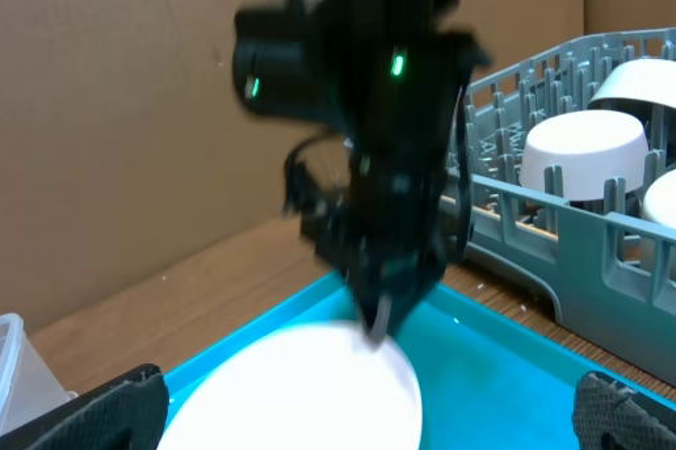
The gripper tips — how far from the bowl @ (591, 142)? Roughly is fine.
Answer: about 35 cm
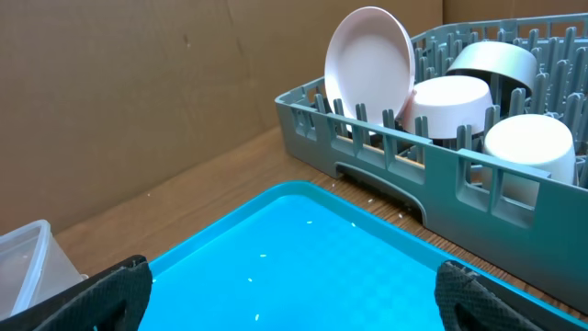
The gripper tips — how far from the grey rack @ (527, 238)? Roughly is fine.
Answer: about 23 cm
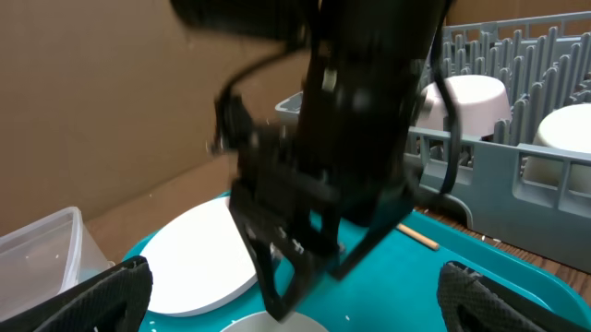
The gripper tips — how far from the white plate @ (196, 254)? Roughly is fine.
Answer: about 31 cm
